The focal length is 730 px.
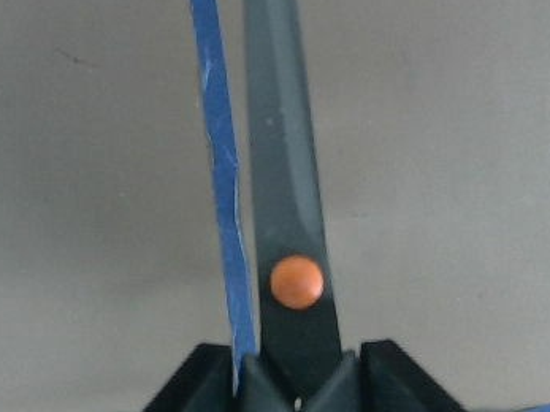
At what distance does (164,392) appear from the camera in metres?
0.126

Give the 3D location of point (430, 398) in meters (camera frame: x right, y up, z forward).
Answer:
(0.025, -0.031, 0.123)

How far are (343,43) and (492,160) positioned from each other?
74mm

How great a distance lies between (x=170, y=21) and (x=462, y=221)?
0.137 m

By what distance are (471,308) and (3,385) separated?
18.7cm

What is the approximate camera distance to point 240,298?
290 millimetres

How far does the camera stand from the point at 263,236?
0.149m

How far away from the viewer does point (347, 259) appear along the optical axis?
0.292 m

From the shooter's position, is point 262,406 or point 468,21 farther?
point 468,21

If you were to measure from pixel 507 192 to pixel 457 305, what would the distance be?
0.048 meters

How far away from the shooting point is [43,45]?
274mm

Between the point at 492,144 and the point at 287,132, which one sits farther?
the point at 492,144

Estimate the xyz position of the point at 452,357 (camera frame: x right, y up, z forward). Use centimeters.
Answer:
(7.0, -6.0, 29.7)

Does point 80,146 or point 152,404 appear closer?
point 152,404

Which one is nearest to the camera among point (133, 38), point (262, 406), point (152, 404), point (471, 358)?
point (152, 404)

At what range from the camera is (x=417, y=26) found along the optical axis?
0.921 feet

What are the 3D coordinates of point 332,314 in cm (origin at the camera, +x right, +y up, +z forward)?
(1.1, -2.1, 14.8)

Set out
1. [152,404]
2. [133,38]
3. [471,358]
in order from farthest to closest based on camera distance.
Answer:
1. [471,358]
2. [133,38]
3. [152,404]

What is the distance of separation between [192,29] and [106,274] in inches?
4.01

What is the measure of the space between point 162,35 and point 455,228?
0.136m

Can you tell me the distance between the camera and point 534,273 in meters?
0.297

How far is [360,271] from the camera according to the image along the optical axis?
292mm

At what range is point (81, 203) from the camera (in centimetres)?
28.6
